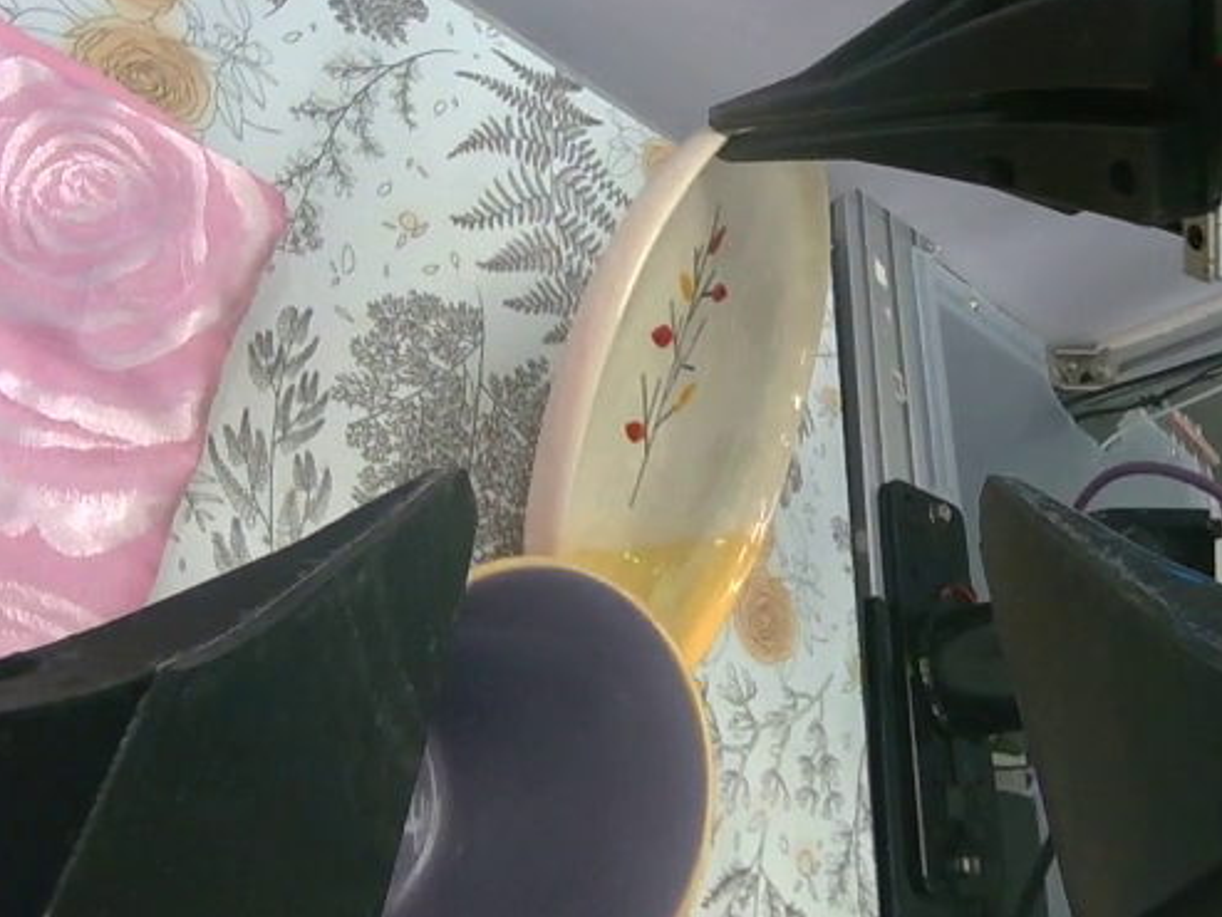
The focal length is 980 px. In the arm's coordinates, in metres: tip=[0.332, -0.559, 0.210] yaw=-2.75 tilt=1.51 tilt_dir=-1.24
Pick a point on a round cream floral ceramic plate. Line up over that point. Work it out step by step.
Round cream floral ceramic plate: at (670, 425)
Where the gripper would land: (248, 714)
Offset right in the picture ≈ 0.072 m
Offset up in the picture ≈ 0.086 m
Picture right, in the arm's axes = (cos(yaw), sin(yaw)) = (cos(-2.75), sin(-2.75)) = (-0.924, -0.382)
Picture up, in the arm's axes = (-sin(yaw), cos(yaw)) = (0.382, -0.924)
Move = offset right × picture right + offset up × picture up = 0.072 × (-0.924, -0.382) + 0.086 × (0.382, -0.924) = (-0.034, -0.107) m
Target = tip + move = (0.332, -0.559) + (-0.034, -0.107) = (0.298, -0.666) m
Distance to move = √((-0.034)² + (-0.107)²) = 0.112 m
Lined up already (within 0.02 m)? 0.112 ≥ 0.02, so no
